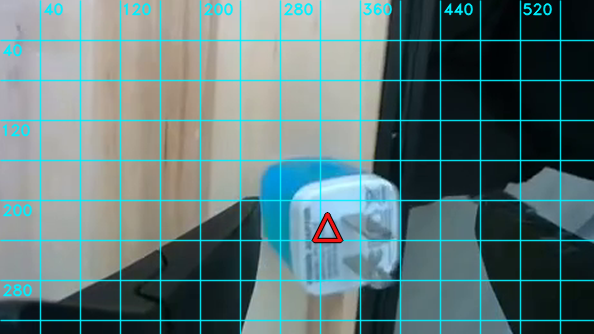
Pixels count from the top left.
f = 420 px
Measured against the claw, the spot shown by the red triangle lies left.
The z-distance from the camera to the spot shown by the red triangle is 12.4 cm.
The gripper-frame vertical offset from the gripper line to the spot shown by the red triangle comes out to 1.0 cm down.
